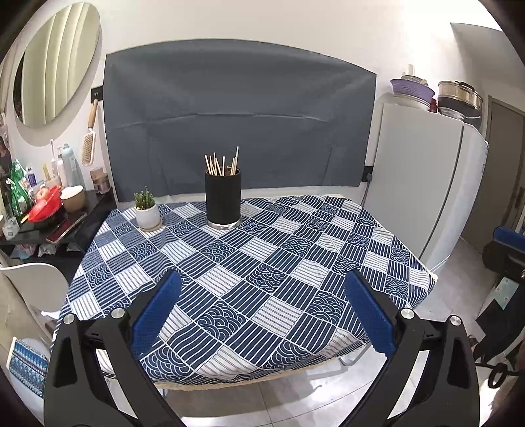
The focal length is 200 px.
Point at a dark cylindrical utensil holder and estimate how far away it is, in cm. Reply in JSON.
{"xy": [223, 190], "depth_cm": 54.0}
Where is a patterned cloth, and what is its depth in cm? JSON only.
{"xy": [261, 306], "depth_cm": 36.8}
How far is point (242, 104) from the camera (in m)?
0.66
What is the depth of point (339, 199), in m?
0.81
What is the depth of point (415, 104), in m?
0.61
